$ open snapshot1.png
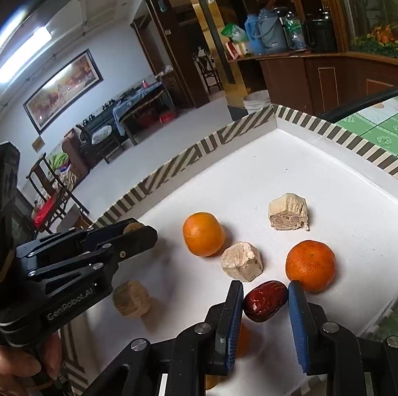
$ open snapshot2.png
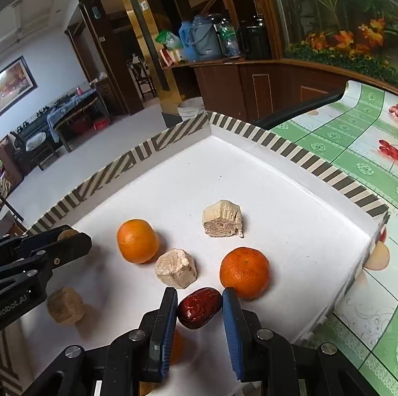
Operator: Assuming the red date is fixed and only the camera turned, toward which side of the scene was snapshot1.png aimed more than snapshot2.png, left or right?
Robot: left
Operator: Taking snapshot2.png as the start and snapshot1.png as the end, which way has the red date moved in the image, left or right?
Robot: right
